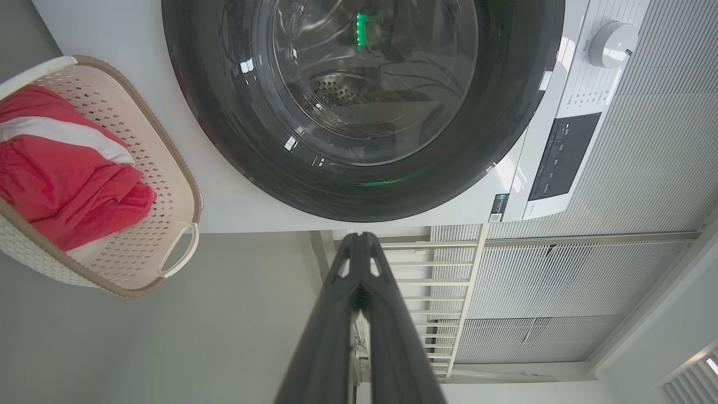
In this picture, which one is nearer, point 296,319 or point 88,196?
point 88,196

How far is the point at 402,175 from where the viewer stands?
434 millimetres

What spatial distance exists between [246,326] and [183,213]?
603 millimetres

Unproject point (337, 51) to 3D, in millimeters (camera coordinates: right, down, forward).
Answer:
(-31, -215, 400)

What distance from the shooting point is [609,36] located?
338 millimetres

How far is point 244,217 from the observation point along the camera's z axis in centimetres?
53.7

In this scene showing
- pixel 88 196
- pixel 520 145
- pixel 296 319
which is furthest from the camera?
pixel 296 319

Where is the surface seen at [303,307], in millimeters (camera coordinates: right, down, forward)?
(-310, 619, 1544)

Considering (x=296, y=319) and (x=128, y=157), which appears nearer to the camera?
(x=128, y=157)

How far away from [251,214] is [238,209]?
0.085 ft

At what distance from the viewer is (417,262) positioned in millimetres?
1826

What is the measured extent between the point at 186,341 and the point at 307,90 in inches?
24.94

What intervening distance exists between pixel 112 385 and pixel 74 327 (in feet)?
0.435

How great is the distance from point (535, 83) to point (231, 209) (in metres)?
0.528

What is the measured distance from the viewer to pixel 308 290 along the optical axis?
1.674m

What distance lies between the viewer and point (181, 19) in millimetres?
317

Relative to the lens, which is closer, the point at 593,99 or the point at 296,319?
the point at 593,99

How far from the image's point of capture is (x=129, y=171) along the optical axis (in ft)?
1.223

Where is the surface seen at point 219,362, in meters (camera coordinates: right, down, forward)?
(-0.391, 0.462, 0.754)

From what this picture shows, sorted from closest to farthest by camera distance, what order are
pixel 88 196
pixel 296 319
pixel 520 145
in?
pixel 88 196, pixel 520 145, pixel 296 319

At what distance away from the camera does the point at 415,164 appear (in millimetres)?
427

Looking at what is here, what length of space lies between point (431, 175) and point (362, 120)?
0.140 metres

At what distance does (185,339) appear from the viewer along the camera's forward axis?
62.8cm
